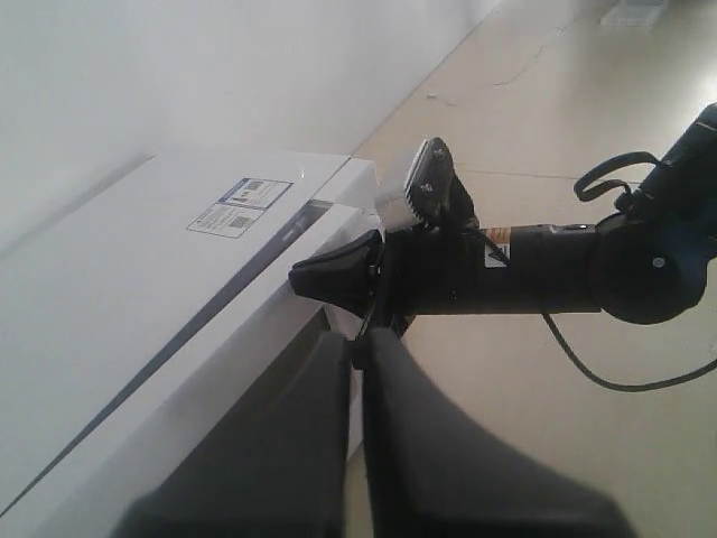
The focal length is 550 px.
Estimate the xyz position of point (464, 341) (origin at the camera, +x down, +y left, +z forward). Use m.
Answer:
(0.111, -0.124, 0.634)

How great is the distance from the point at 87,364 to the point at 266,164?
27.4 cm

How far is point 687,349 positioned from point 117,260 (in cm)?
55.7

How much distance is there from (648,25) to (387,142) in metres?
0.65

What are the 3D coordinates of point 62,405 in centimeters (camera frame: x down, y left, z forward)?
(10.7, 19.6, 37.1)

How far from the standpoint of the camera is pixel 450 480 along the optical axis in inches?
2.42

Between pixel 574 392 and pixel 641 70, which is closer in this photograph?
pixel 574 392

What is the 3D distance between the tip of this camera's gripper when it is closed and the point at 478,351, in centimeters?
52.4

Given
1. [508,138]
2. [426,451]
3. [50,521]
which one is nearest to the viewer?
[426,451]

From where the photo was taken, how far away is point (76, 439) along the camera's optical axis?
0.35 metres

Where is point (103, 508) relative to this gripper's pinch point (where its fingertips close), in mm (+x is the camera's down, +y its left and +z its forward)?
(124, 151, 209)

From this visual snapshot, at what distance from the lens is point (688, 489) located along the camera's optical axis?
45.4 cm

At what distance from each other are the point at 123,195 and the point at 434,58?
0.88m

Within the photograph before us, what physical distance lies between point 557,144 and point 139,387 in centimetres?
76.1

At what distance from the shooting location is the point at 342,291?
396 millimetres

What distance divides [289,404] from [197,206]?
492 mm

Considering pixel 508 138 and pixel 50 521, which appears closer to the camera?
pixel 50 521

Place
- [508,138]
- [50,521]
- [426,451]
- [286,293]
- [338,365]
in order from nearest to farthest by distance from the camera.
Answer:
1. [426,451]
2. [338,365]
3. [50,521]
4. [286,293]
5. [508,138]

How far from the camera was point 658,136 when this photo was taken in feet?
2.83

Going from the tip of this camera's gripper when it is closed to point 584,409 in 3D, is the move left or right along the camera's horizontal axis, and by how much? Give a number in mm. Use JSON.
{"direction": "right", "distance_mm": 217}

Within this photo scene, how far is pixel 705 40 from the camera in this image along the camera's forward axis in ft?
3.54

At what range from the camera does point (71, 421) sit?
1.171ft

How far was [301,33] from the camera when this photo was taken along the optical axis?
34.54 inches

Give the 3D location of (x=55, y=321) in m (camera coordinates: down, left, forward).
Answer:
(0.062, 0.244, 0.451)

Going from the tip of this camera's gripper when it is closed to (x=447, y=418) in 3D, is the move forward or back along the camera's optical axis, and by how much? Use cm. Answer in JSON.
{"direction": "back", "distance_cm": 3.9}

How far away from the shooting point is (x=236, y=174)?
586 millimetres
